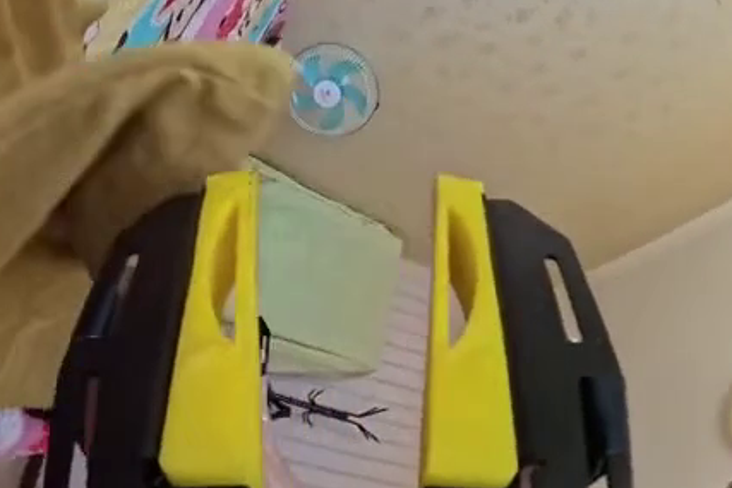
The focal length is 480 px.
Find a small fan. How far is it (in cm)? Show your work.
Pixel: (331, 91)
Edge pixels: (335, 43), (335, 137)
Size in pixels = 137 - 43 = 94 px
Real size ≈ 36.5 cm
Depth = focal length * real size / size in pixels = 480 * 36.5 / 94 = 186.4 cm
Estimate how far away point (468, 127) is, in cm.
220.2
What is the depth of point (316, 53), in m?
1.787
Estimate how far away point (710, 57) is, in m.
1.586
